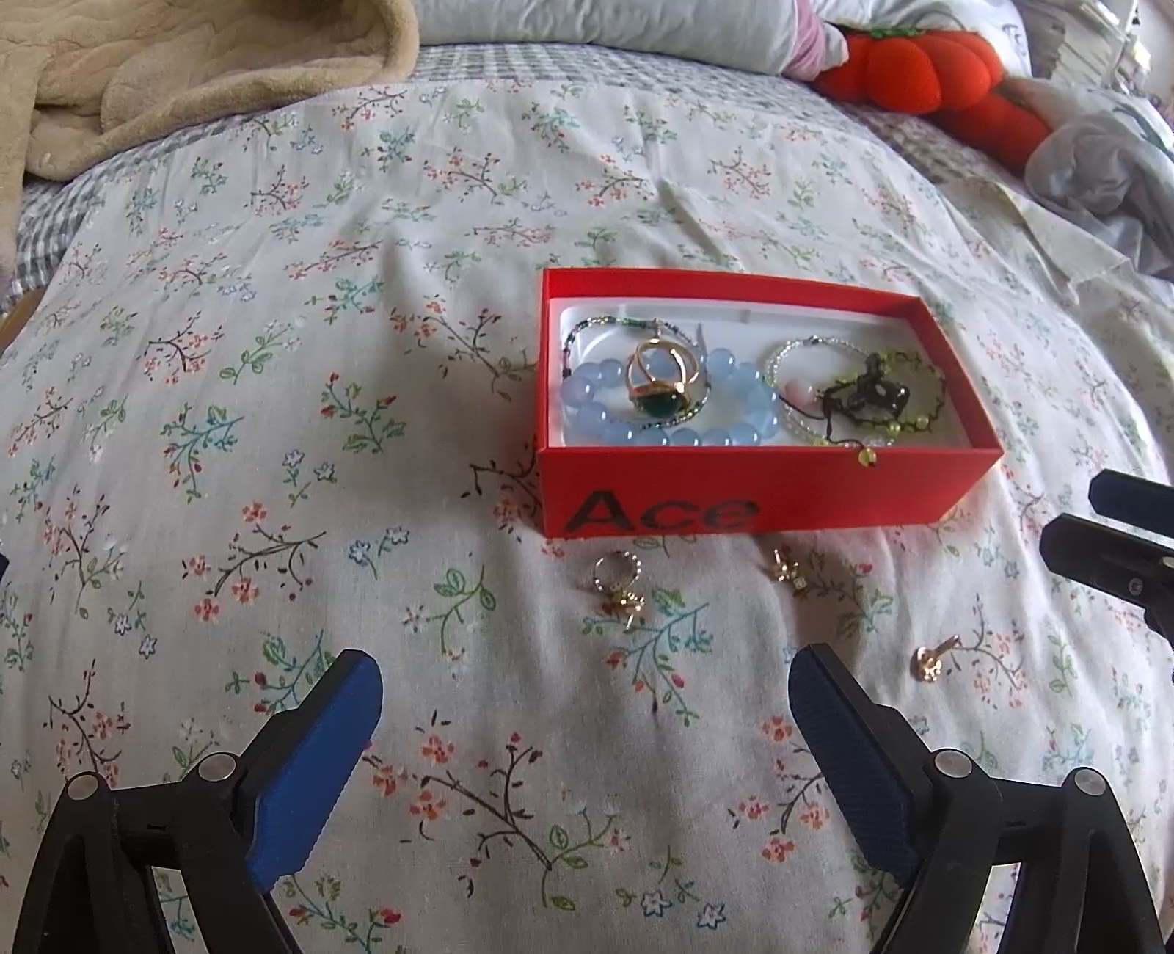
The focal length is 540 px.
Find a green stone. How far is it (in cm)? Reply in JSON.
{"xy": [666, 405], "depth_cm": 18.9}
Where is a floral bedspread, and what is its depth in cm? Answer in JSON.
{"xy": [266, 389], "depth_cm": 22.3}
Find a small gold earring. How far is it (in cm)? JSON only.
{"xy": [927, 660], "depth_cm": 17.7}
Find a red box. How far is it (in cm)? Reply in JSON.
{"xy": [596, 492], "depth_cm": 17.9}
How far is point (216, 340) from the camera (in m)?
0.237
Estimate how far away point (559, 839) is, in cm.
14.4
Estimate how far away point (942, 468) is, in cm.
17.4
